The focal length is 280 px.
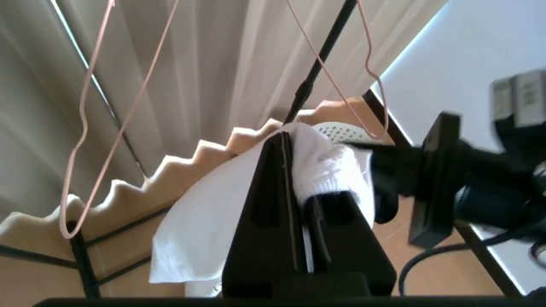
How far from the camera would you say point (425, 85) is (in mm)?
1466

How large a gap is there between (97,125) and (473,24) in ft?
4.907

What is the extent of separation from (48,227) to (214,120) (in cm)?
80.9

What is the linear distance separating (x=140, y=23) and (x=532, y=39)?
1.345 m

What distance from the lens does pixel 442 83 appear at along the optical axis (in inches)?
54.32

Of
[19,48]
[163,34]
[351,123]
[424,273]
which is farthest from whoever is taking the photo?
[351,123]

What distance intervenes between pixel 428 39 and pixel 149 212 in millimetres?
1565

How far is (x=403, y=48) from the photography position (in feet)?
4.861

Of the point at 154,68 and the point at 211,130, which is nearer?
the point at 154,68

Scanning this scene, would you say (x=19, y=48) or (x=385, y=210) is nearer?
(x=19, y=48)

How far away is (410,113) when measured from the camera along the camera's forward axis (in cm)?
160.4

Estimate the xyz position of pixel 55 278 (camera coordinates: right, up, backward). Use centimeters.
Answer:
(-82.6, -48.6, -107.0)

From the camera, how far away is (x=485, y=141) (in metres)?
1.295

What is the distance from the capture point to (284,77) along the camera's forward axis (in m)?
1.153

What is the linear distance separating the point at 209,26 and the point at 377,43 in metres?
0.880

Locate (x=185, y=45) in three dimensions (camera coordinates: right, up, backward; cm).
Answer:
(-22.8, 29.1, -75.3)

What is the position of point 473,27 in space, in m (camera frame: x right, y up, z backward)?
(0.874, 0.537, -1.183)

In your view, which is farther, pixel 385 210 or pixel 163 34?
pixel 385 210

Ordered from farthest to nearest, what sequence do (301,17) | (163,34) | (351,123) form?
1. (351,123)
2. (301,17)
3. (163,34)

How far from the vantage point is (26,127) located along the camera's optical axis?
27.39 inches

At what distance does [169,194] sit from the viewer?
4.285 feet

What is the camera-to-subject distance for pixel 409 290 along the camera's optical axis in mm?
1355

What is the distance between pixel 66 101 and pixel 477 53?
5.032ft
